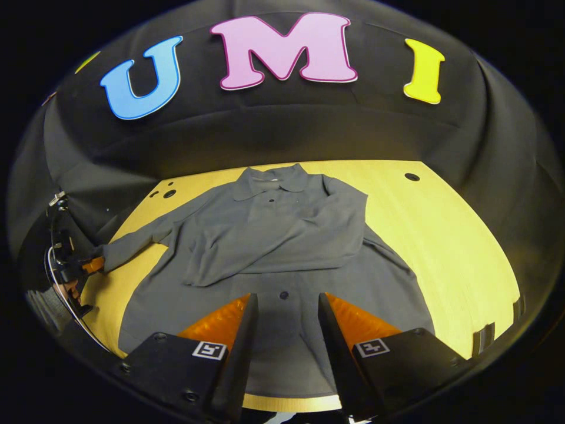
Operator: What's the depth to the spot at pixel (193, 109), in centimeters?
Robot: 43.8 centimeters
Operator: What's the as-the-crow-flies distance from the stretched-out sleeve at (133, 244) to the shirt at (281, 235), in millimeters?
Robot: 400 millimeters
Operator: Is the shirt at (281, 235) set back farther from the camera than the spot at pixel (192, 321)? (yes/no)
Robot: yes
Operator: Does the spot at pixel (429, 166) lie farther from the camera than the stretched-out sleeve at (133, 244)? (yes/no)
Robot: yes
